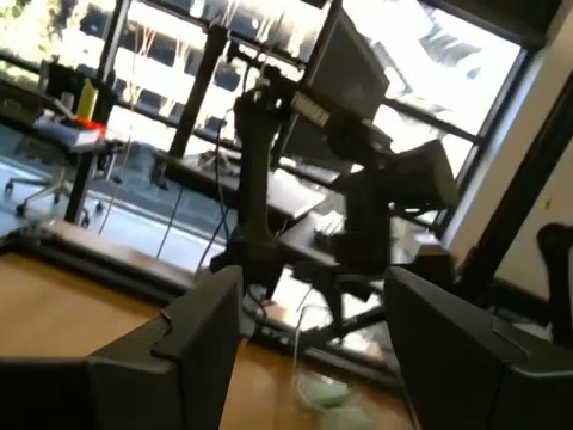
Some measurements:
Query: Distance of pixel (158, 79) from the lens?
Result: ~3238 millimeters.
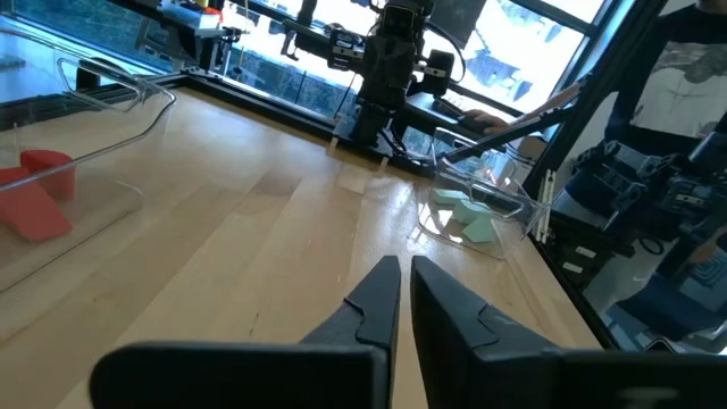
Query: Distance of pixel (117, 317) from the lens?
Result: ~243 millimeters.
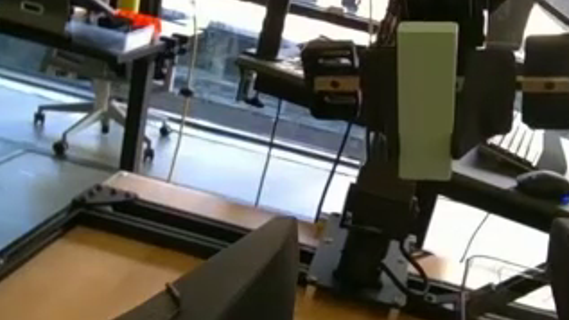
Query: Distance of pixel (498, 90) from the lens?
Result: ~356 millimeters.
